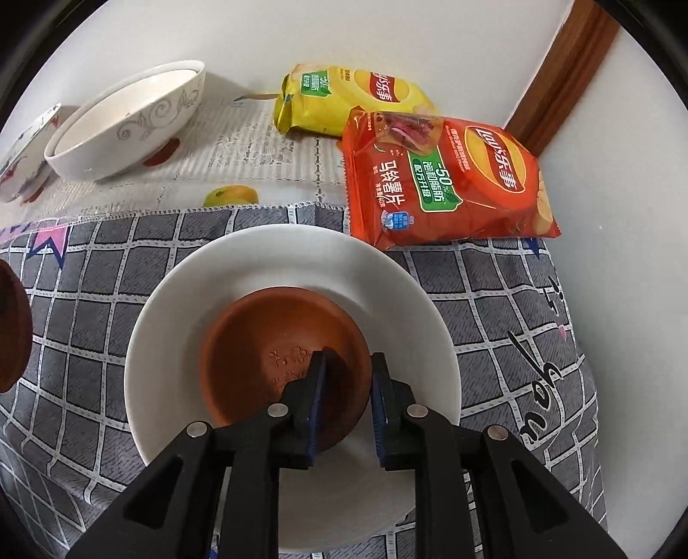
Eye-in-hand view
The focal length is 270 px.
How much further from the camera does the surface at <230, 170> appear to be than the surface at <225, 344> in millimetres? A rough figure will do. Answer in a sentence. The additional distance from the camera to the surface at <230, 170>, beyond the surface at <225, 344>, is 88 mm.
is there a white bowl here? Yes.
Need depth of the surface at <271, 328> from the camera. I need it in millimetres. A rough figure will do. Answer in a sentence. By my estimate, the surface at <271, 328> is 109 mm from the camera.
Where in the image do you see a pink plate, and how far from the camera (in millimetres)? I can't find the pink plate in this picture.
